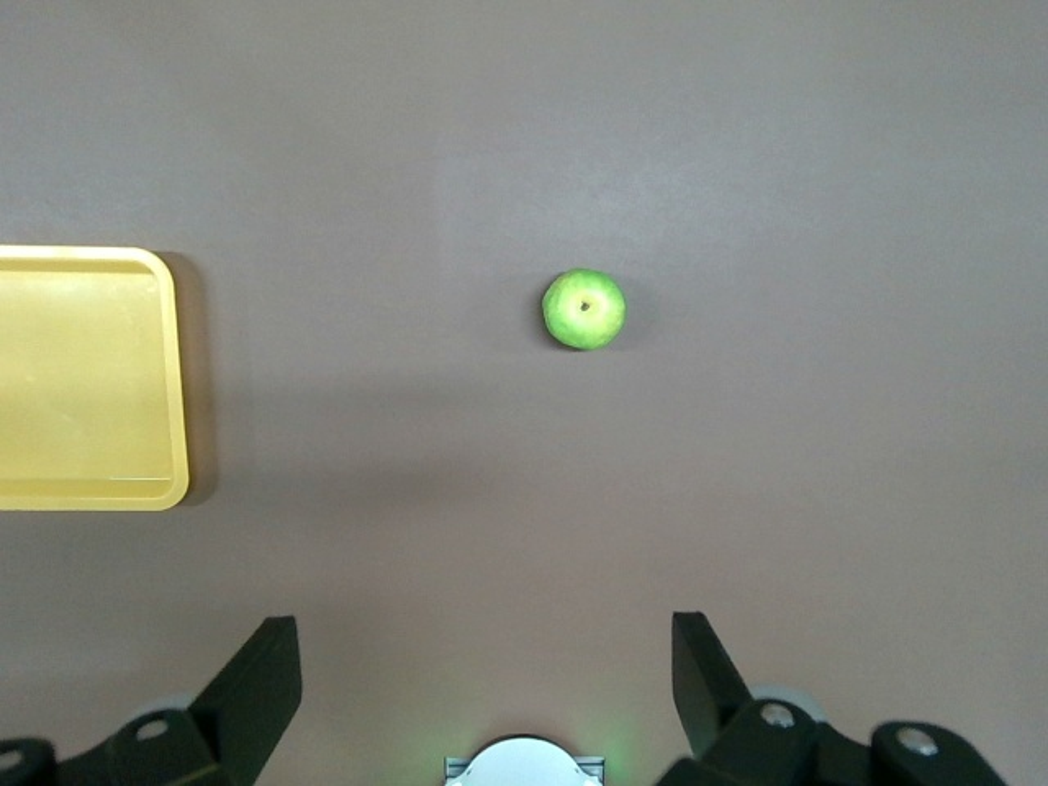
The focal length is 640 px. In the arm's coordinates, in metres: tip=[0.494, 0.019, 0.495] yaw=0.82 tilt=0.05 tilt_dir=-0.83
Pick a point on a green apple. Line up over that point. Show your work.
Green apple: at (583, 303)
Spot straight below the gripper: (514, 373)
Error right in the picture ~ 0.065 m
Error up in the picture ~ 0.073 m
Picture right, in the arm's axes = (cos(yaw), sin(yaw)) = (cos(0.82), sin(0.82)) = (0.682, 0.731)
Picture up, in the arm's axes = (-sin(yaw), cos(yaw)) = (-0.731, 0.682)
Move = error right * picture right + error up * picture up = 0.065 * (0.682, 0.731) + 0.073 * (-0.731, 0.682) = (-0.009, 0.097) m
Target = tip + move = (0.494, 0.019) + (-0.009, 0.097) = (0.485, 0.116) m
Distance to move = sqrt((-0.009)**2 + 0.097**2) = 0.097 m
Lined up before the move (within 0.02 m)? 0.097 >= 0.02, so no
